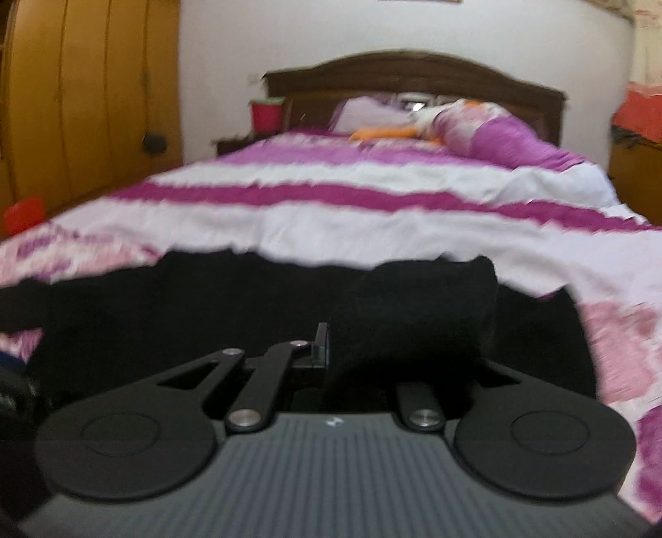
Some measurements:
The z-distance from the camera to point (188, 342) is 22.5cm.
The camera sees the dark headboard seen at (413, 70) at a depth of 172.8cm.
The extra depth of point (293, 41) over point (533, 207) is 138.5cm.
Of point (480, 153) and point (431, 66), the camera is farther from point (431, 66).
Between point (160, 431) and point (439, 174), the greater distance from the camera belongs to point (439, 174).
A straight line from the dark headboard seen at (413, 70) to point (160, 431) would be 217.2cm long.
